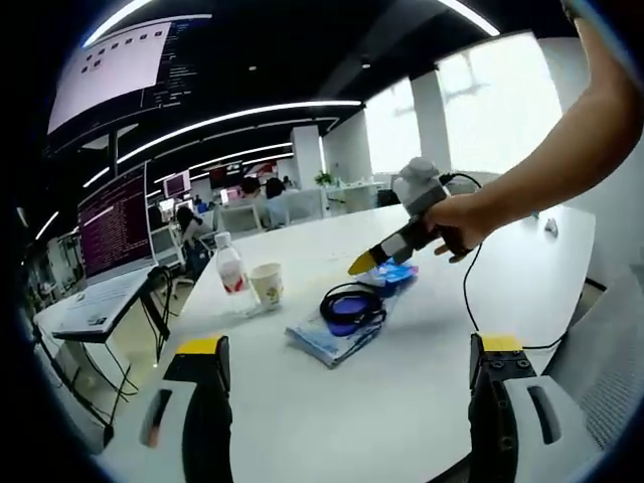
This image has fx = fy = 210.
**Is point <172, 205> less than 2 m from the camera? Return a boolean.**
false

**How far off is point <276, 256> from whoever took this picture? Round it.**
0.74 m

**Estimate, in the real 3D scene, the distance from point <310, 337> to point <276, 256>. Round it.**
0.47 m

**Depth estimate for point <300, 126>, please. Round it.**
5.27 m

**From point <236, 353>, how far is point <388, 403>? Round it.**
0.25 m

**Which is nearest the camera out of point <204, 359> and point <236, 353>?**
point <204, 359>

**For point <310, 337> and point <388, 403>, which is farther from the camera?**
point <310, 337>

